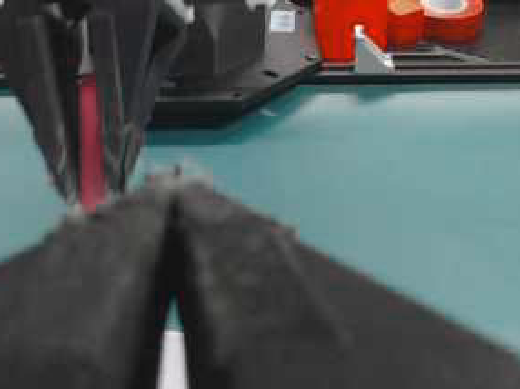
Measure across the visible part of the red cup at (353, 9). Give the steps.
Physical size ≈ 5.0 cm
Opposite edges: (315, 9), (388, 9)
Apparent size = 388 − 315 = 73 px
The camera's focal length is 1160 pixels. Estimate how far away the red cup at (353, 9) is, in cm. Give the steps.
Depth = focal length × physical size ÷ apparent size = 1160 × 5.0 ÷ 73 = 79.5 cm
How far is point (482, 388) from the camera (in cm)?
6.3
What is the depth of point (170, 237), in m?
0.107
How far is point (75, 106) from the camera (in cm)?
37.0
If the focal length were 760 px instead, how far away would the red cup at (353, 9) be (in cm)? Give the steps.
Depth = focal length × physical size ÷ apparent size = 760 × 5.0 ÷ 73 = 52.1 cm
